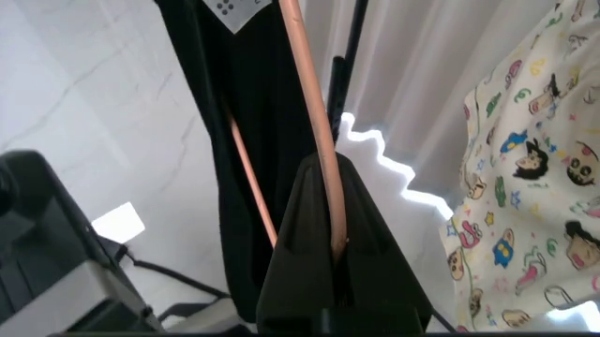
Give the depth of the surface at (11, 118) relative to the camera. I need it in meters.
Estimated at 1.49 m.
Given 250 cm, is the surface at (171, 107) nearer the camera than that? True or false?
true
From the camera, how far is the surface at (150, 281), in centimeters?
109 cm or so.
